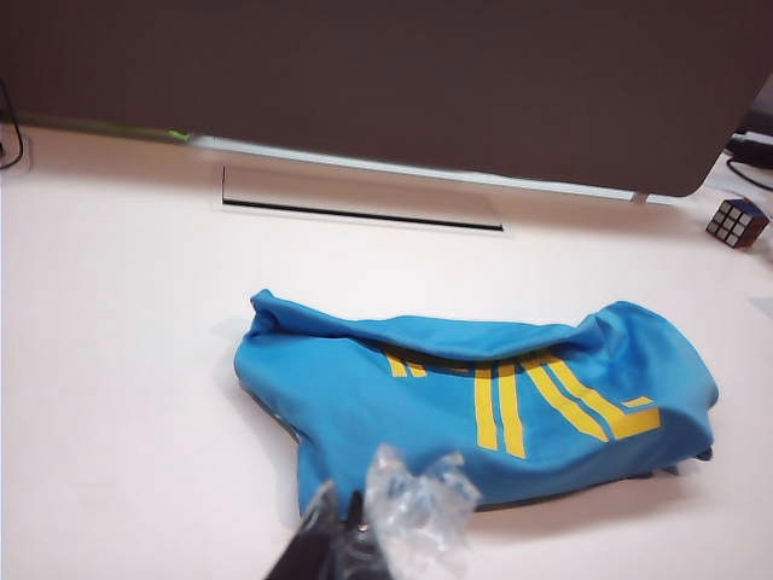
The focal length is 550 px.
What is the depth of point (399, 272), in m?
0.617
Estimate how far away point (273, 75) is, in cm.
67.4
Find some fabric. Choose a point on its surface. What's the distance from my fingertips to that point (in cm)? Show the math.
Where the fingertips would meet: pixel (343, 511), depth: about 9.5 cm
Fabric: pixel (551, 410), depth: about 45.1 cm
Ahead = object depth - fingertip depth = 45.1 - 9.5 = 35.6 cm
Right of the fingertips: about 13.6 cm
Down from the fingertips: about 6.0 cm
Total distance = sqrt(ahead^2 + right^2 + down^2) = sqrt(35.6^2 + 13.6^2 + 6.0^2) = 38.6 cm
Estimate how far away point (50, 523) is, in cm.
32.5
